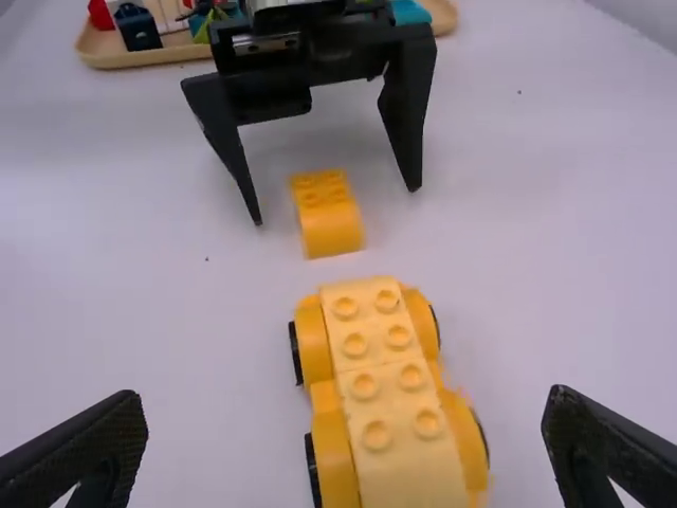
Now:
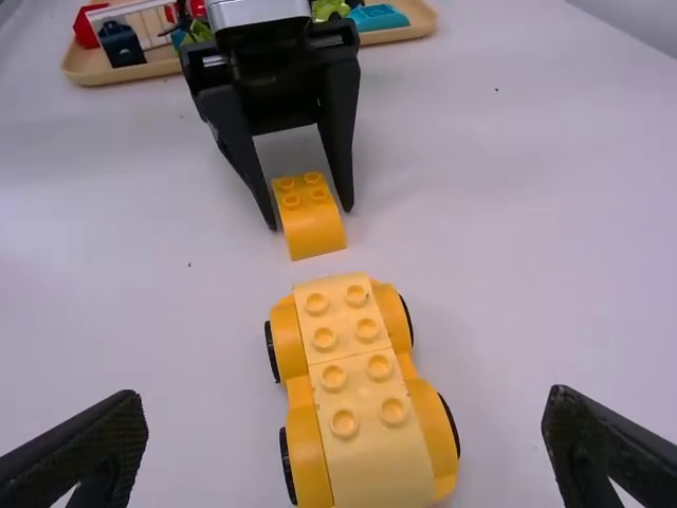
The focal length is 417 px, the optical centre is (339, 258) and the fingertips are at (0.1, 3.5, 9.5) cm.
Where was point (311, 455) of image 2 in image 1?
[340, 466]
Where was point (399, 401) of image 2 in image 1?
[433, 413]
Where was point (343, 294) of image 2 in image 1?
[373, 299]
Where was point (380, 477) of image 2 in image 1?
[413, 492]
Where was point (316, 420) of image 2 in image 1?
[346, 430]
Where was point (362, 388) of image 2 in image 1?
[394, 399]
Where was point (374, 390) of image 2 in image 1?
[406, 401]
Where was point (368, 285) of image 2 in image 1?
[398, 290]
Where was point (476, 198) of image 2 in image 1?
[497, 203]
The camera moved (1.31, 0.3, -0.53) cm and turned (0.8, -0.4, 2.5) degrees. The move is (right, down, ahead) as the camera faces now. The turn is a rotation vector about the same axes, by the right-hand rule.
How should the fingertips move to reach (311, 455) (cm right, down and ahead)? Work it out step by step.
Match in image 1: (340, 466)
Lens distortion: small
With the camera's turn undone = (340, 466) rotated by (-0.8, 0.4, -2.5) degrees = (352, 473)
Parallax in x = 352 - 311 = 41 px
Pixels from centre = 352 - 339 = 13 px
Depth = (focal length * move right - pixels from centre * move ahead) / parallax = (417 * 1.31 - 13 * (-0.53)) / 41 = (546.27 - (-6.89)) / 41 = 553.16 / 41 = 13.5 cm
Right of the camera = (x - centre x) * depth / focal length = (311 - 339) * 13.5 / 417 = -0.9 cm
Down from the camera = (y - centre y) * depth / focal length = (455 - 258) * 13.5 / 417 = 6.4 cm
From the fingertips = (right, down, depth) - fingertips = (-0.9, 6.4, 13.5) - (0.1, 3.5, 9.5) = (-1.0, 2.9, 4.0) cm
Between the fingers? no
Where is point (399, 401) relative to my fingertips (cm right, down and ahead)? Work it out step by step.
Match in image 1: (433, 413)
Lens distortion: small
With the camera's turn undone = (433, 413) rotated by (-0.8, 0.4, -2.5) degrees = (443, 416)
Parallax in x = 443 - 399 = 44 px
Pixels from centre = 443 - 339 = 104 px
Depth = (focal length * move right - pixels from centre * move ahead) / parallax = (417 * 1.31 - 104 * (-0.53)) / 44 = (546.27 - (-55.12)) / 44 = 601.39 / 44 = 13.7 cm
Right of the camera = (x - centre x) * depth / focal length = (399 - 339) * 13.7 / 417 = 2.0 cm
Down from the camera = (y - centre y) * depth / focal length = (401 - 258) * 13.7 / 417 = 4.7 cm
From the fingertips = (right, down, depth) - fingertips = (2.0, 4.7, 13.7) - (0.1, 3.5, 9.5) = (1.9, 1.2, 4.2) cm
Between the fingers? no
